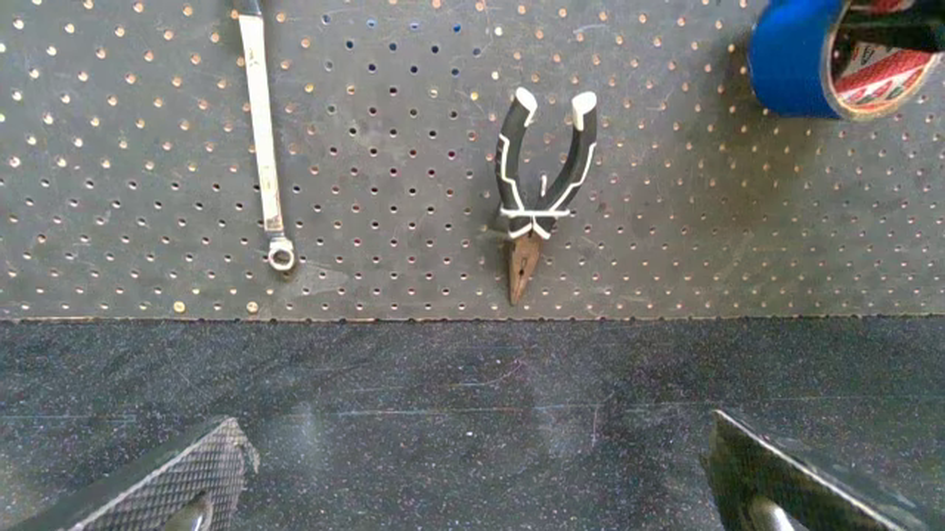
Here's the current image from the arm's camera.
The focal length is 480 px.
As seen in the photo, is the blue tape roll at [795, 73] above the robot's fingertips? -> Yes.
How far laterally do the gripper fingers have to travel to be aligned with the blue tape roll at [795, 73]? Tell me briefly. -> 0.184m to the right, approximately.
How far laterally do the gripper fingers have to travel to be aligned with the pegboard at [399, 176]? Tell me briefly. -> 0.059m to the left, approximately.
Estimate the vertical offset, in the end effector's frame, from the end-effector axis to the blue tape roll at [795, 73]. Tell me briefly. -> Roughly 0.051m up.
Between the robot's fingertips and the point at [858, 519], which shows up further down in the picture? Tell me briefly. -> The point at [858, 519] is further down in the picture.
